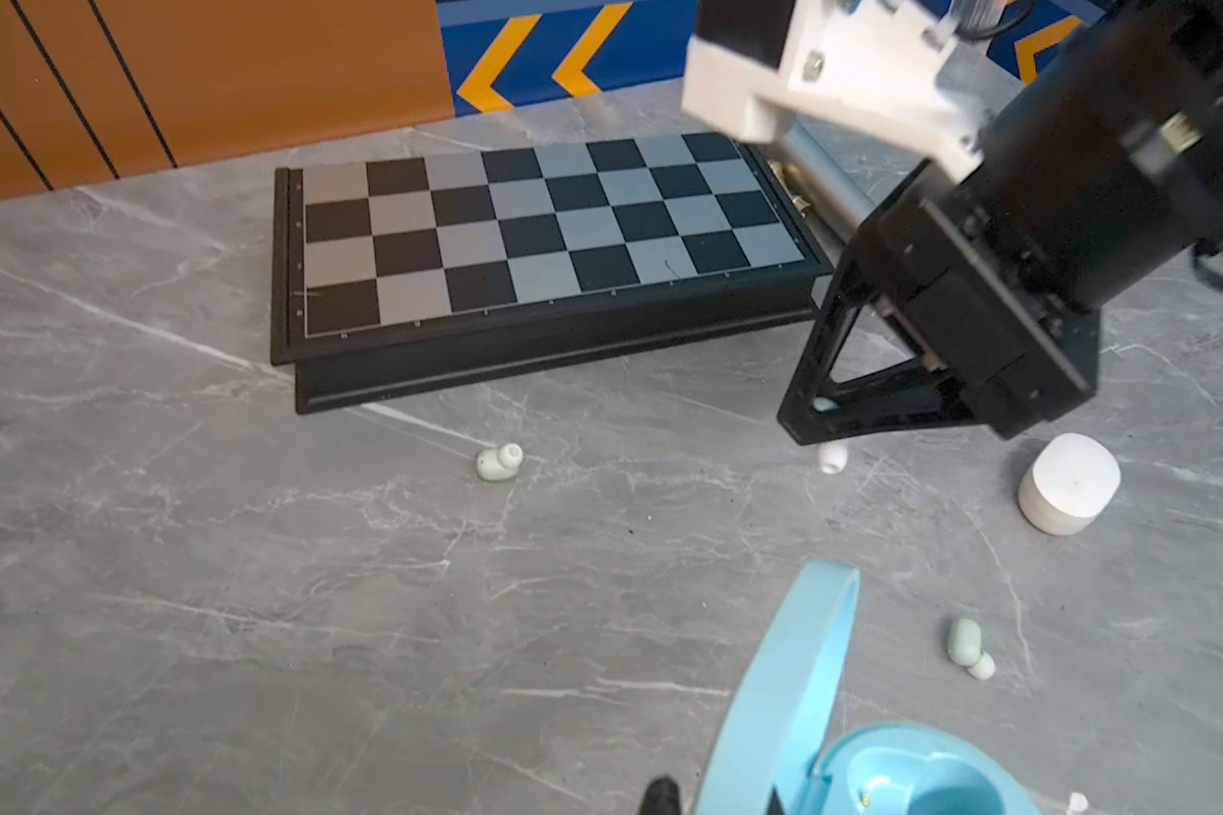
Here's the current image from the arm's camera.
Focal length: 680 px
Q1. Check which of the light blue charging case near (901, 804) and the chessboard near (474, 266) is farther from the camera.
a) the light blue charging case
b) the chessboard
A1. b)

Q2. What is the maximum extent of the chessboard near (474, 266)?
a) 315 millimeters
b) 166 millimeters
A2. a)

